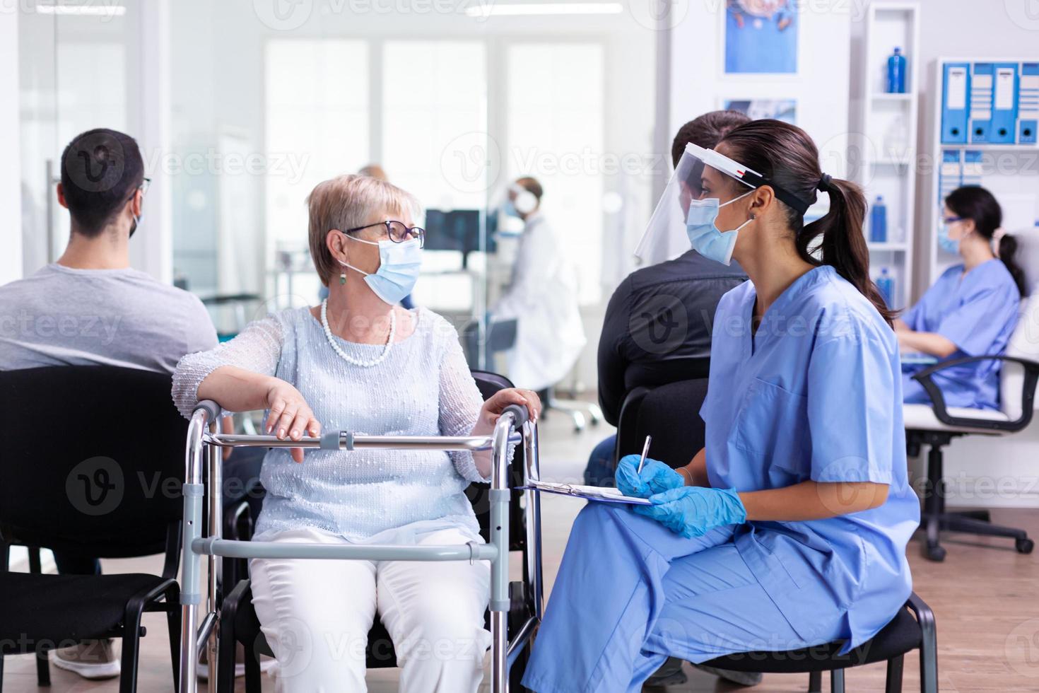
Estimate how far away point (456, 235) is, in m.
4.508
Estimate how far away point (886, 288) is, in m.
4.195
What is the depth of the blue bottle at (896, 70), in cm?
410.2
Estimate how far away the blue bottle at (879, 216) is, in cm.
418.8
